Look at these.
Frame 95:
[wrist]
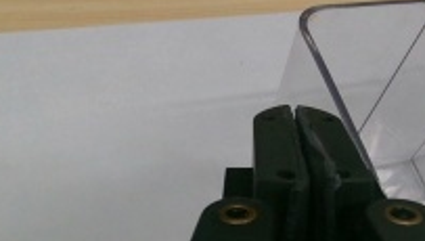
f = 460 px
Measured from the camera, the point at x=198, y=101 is 22.3 centimetres away.
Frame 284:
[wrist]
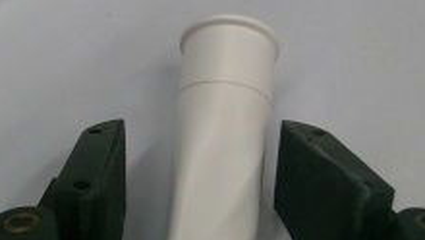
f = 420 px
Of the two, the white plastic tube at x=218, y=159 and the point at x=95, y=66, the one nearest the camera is the white plastic tube at x=218, y=159.
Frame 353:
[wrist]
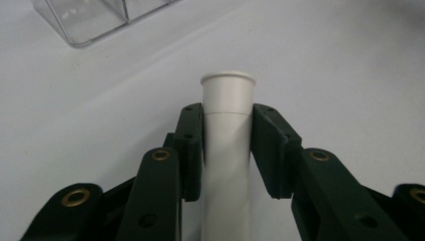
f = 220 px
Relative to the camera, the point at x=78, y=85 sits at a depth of 13.7 centimetres.
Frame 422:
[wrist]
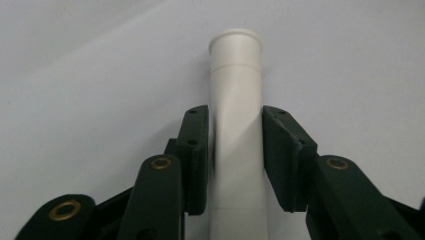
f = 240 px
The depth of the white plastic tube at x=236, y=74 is 9.8 centimetres.
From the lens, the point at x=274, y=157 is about 8.6 centimetres away.
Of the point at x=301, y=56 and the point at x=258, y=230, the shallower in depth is the point at x=258, y=230.
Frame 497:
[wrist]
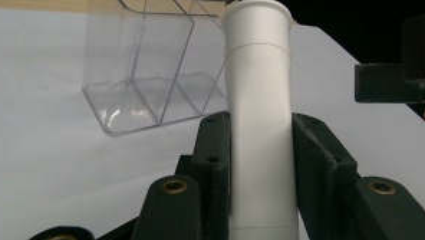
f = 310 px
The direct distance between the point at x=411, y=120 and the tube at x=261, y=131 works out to 45.2 centimetres.
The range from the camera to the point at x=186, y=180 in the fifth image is 7.1 centimetres.
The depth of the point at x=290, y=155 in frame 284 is 9.6 centimetres.
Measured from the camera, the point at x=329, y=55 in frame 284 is 13.9 centimetres away.
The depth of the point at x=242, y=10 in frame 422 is 15.2 centimetres.
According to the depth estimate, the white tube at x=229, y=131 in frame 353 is 9.3 centimetres from the camera.
